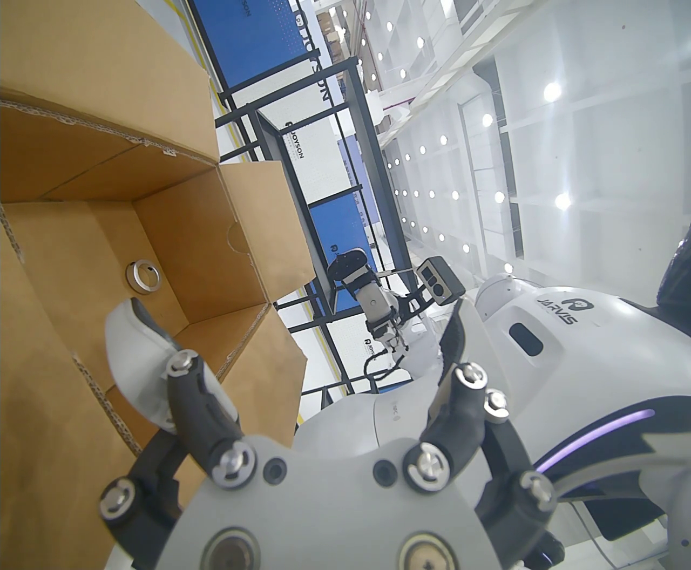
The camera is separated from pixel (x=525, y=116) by 165.3 in.
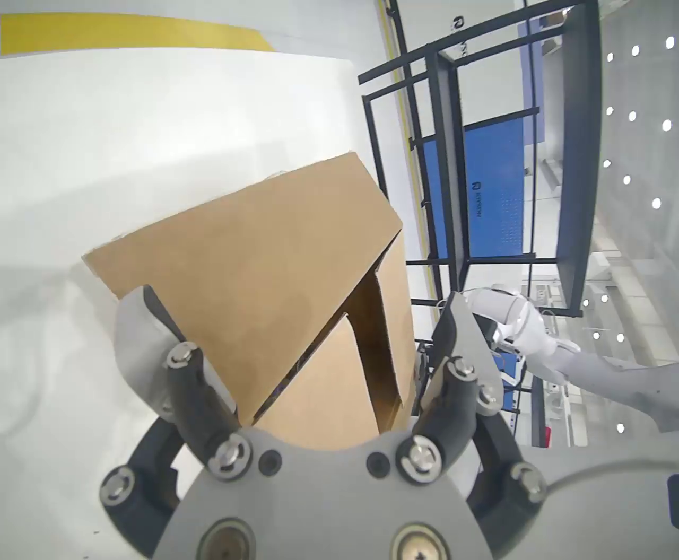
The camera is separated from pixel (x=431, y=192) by 115.3 in.
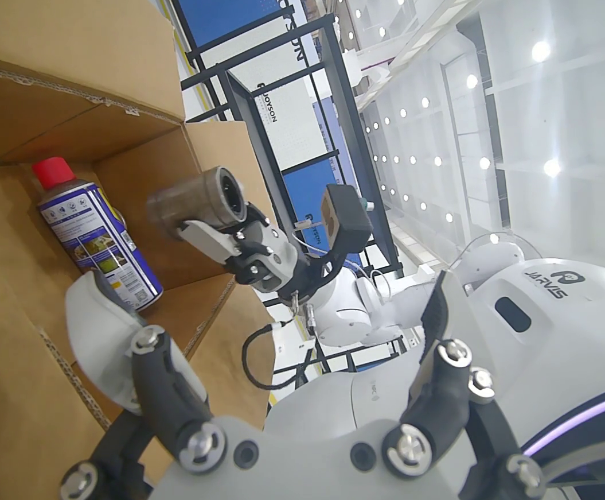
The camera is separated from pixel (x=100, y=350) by 3.1 in.
